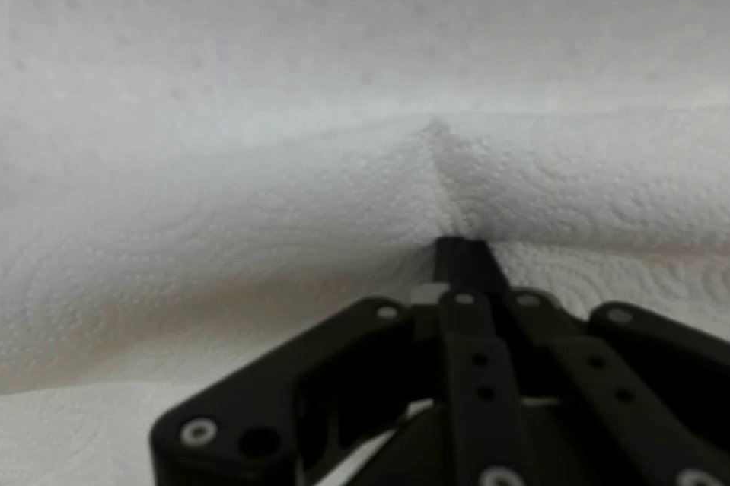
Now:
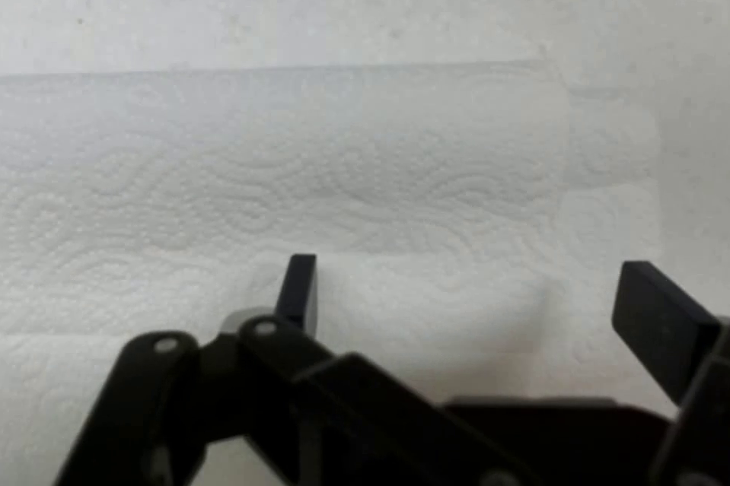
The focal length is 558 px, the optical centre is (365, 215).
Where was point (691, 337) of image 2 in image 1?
on the gripper
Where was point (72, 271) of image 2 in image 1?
out of view
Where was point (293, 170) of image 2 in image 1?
out of view
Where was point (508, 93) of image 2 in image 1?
out of view
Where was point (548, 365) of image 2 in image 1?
[649, 46]
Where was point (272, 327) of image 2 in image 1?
on the gripper
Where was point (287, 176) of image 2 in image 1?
out of view
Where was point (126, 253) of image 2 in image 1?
out of view
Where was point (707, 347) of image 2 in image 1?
on the gripper
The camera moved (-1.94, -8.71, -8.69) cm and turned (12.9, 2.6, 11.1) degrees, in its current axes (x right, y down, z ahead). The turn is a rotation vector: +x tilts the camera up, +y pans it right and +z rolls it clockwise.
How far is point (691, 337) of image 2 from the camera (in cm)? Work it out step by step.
Match in image 1: it moves with the camera, so can't triangulate
Depth ≈ 12.6 cm
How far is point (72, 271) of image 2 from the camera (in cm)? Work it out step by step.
Match in image 1: out of view, so can't triangulate
Depth ≈ 21.0 cm
